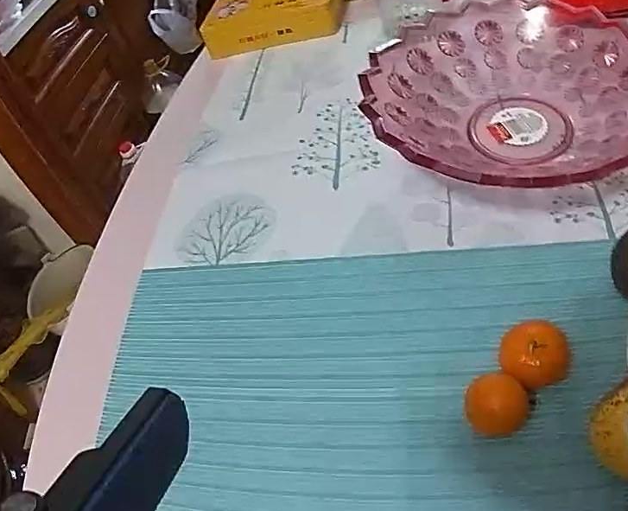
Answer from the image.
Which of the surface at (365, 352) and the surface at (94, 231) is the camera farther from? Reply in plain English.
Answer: Ranking the surface at (365, 352) and the surface at (94, 231) by depth, the farther comes out as the surface at (94, 231).
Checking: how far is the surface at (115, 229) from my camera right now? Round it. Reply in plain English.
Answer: The surface at (115, 229) sits 53 centimeters from the camera.
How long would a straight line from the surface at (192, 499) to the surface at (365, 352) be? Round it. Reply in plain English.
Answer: The 3D distance between the surface at (192, 499) and the surface at (365, 352) comes to 16 centimeters.
